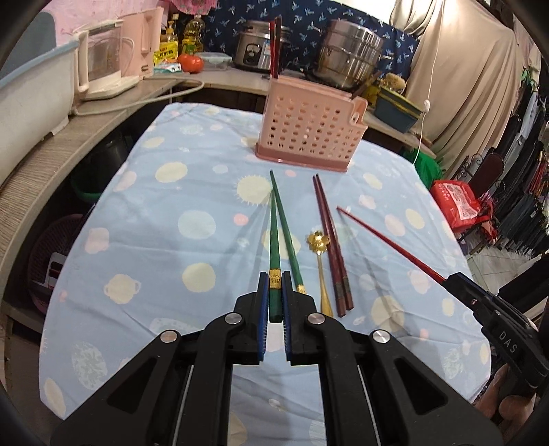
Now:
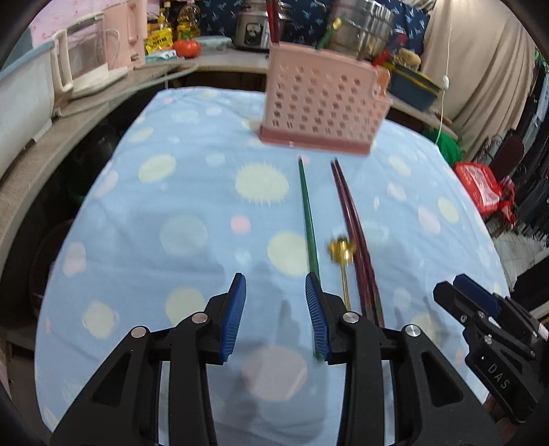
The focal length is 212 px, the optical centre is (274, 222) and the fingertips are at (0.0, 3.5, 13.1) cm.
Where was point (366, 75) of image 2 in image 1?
[345, 106]
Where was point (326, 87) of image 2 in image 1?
[312, 116]
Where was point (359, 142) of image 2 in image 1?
[337, 161]
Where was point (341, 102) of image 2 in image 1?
[324, 128]
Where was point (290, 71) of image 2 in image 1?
[285, 102]
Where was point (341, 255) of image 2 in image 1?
[317, 245]
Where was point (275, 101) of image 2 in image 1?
[271, 126]
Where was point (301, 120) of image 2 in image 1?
[291, 142]
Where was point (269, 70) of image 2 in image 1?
[266, 96]
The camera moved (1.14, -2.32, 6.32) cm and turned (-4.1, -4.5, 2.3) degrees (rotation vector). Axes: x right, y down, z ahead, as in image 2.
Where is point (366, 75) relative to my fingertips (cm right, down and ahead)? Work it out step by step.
Same point in image 1: (345, 106)
Lens distortion: too large to triangulate
Depth by eye ≈ 20.4 cm
Right of the camera ≈ 11.8 cm
Down from the camera ≈ -18.9 cm
From the fingertips = (right, down, depth) - fingertips = (11.8, -18.9, 20.4) - (0.0, 3.5, 13.1) = (11.8, -22.4, 7.3) cm
Would the fingertips close on that exact spot? no
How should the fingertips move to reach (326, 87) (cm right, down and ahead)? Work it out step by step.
Same point in image 1: (312, 116)
Lens distortion: too large to triangulate
Depth by eye ≈ 22.5 cm
Right of the camera ≈ 6.6 cm
Down from the camera ≈ -17.2 cm
From the fingertips = (right, down, depth) - fingertips = (6.6, -17.2, 22.5) - (0.0, 3.5, 13.1) = (6.6, -20.7, 9.4) cm
Would the fingertips close on that exact spot? no
